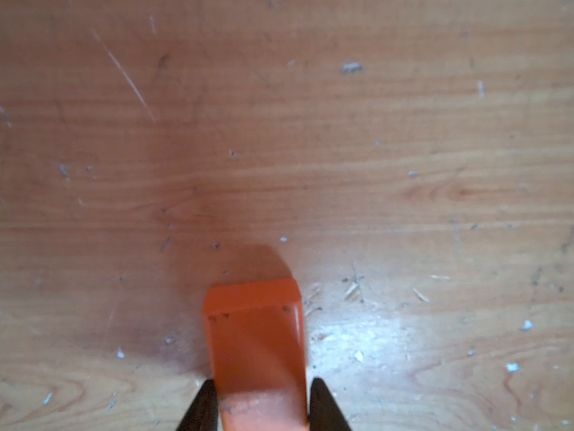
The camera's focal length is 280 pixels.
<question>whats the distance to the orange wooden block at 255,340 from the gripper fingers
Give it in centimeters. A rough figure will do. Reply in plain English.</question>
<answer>The gap between the jaw tips and the orange wooden block at 255,340 is about 3cm.</answer>
